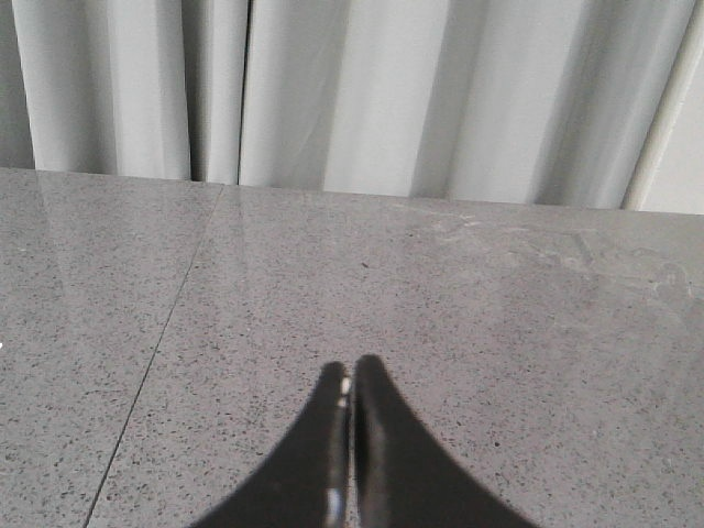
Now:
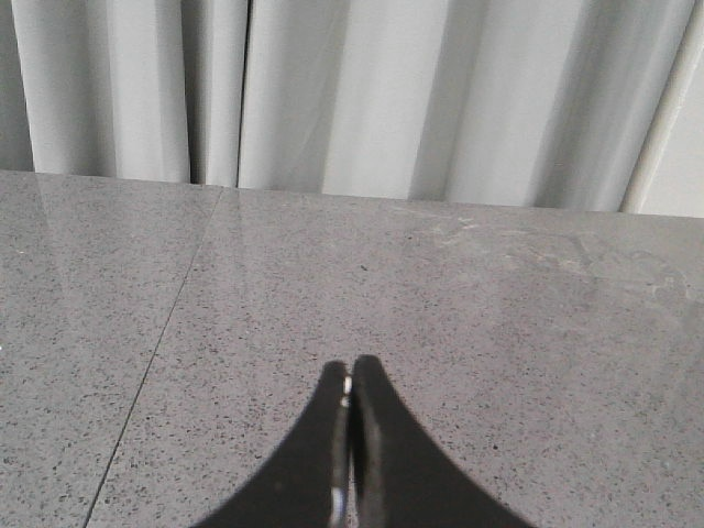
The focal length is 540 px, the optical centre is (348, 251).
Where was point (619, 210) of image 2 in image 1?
[621, 207]
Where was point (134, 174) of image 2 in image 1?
[135, 171]
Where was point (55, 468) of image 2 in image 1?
[57, 464]
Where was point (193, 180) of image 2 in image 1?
[193, 178]
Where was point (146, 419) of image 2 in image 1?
[148, 416]
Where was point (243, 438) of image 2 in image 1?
[245, 435]
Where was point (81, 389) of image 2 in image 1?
[83, 387]
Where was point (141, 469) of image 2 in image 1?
[143, 465]
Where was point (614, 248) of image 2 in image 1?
[615, 245]
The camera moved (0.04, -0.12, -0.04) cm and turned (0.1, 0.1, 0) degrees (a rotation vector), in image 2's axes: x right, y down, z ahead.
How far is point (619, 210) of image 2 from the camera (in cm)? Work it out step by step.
In image 1: (621, 207)
Lens distortion: small
Corrected for the turn = (621, 207) rotated by (-0.1, -0.1, 0) degrees = (620, 208)
Parallax in y = 208 - 210 = -2 px, too small to triangulate
Depth ≈ 75.8 cm
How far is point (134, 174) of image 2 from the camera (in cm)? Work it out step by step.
In image 1: (135, 171)
Lens distortion: small
Corrected for the turn = (135, 171) rotated by (-0.1, -0.1, 0) degrees = (134, 172)
Parallax in y = 172 - 174 = -2 px, too small to triangulate
Depth ≈ 68.7 cm
